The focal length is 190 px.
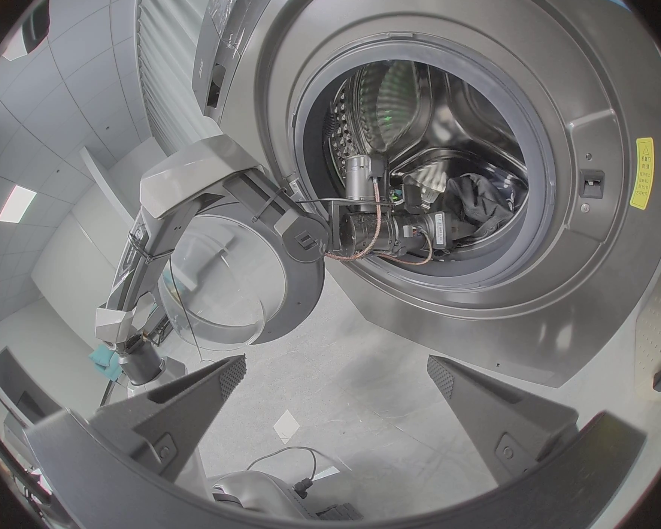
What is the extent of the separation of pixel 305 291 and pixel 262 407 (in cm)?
56.8

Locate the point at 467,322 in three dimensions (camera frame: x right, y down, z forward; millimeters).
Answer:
(234, 100, 282)

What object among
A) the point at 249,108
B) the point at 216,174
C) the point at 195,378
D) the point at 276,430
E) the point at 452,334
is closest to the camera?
the point at 195,378

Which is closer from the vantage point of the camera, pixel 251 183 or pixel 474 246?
pixel 251 183

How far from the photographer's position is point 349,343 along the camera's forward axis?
657 mm

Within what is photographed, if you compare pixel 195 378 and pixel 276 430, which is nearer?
pixel 195 378

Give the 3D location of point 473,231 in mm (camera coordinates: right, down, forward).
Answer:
(232, -53, 269)

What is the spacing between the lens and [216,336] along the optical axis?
1.357 feet

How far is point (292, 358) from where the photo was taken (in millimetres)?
744

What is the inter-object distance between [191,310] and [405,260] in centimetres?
50.2

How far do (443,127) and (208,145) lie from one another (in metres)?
0.423

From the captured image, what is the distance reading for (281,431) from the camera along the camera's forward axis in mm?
518

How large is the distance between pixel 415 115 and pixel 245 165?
0.378 m

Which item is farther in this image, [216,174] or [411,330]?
[411,330]

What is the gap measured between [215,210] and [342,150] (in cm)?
25.2

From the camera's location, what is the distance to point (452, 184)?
0.292 m

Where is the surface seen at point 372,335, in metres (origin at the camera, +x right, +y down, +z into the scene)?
(0.142, 0.241, 0.632)

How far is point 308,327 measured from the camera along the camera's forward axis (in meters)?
0.833

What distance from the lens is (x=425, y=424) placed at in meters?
0.353

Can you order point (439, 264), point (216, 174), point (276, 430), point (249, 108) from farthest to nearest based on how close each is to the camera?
point (276, 430) > point (439, 264) > point (249, 108) > point (216, 174)

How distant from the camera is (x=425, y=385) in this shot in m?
0.424

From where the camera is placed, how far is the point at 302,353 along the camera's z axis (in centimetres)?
73.8

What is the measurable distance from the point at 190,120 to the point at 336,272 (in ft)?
6.547
